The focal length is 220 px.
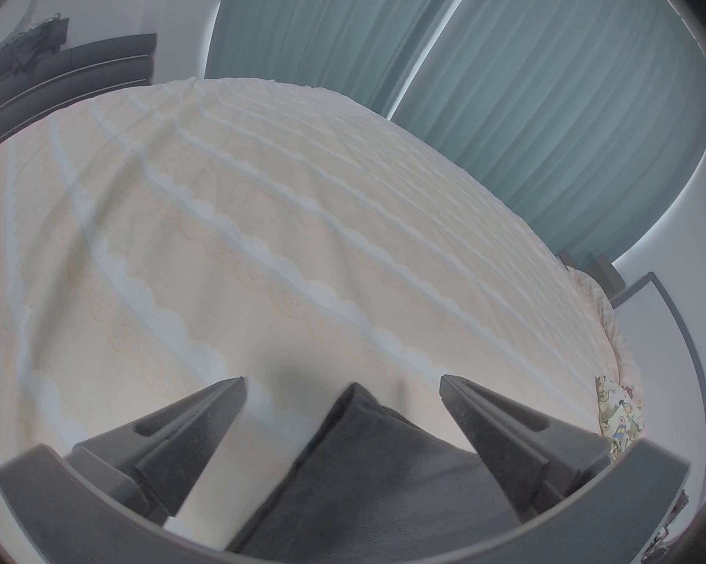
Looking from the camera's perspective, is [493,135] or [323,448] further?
[493,135]

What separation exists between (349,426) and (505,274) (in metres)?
0.35

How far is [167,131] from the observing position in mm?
169

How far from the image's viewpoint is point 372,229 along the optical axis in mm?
216

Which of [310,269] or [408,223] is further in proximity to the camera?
[408,223]

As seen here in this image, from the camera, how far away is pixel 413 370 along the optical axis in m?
0.14

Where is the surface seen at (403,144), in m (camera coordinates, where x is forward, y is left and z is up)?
(0.550, -0.149, 0.392)

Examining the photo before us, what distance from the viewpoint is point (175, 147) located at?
0.16 metres

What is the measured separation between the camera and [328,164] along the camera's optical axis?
0.870 ft

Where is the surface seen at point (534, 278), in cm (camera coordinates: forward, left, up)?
(41.1, -41.3, 0.4)

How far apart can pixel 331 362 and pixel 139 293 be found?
0.12 meters

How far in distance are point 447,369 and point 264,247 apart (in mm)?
166

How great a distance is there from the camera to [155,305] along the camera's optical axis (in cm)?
9.1

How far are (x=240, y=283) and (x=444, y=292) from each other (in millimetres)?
184

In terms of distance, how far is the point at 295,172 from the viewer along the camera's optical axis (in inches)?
8.68

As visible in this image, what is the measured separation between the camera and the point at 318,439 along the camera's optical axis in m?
0.09

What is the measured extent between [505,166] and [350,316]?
4.474 feet

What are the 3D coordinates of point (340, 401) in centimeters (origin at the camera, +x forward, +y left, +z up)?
(11.0, 0.6, -6.5)

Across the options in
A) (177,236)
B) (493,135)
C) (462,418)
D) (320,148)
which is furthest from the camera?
(493,135)

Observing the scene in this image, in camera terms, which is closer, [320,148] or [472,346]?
[472,346]

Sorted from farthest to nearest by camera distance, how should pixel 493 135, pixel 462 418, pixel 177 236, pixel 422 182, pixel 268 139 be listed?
pixel 493 135 > pixel 422 182 > pixel 268 139 > pixel 177 236 > pixel 462 418

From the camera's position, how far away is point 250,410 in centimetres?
8.8

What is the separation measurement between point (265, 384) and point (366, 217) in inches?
7.25
